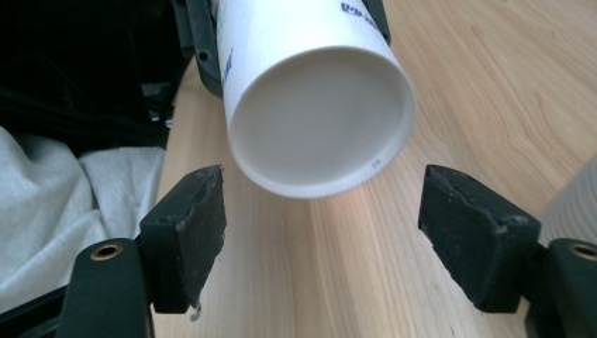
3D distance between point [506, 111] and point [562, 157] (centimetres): 5.6
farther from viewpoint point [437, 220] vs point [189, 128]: point [189, 128]
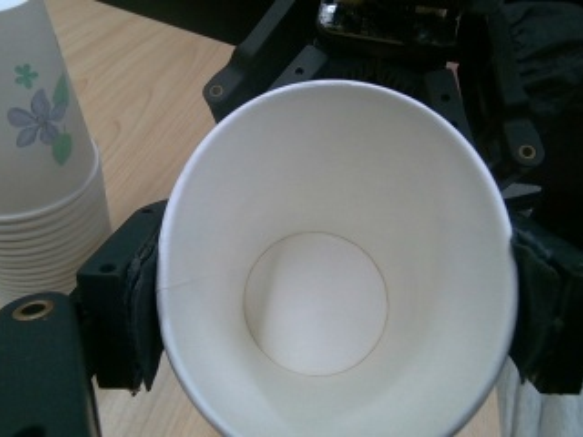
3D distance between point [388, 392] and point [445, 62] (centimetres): 11.6
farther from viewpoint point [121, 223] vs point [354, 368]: point [121, 223]
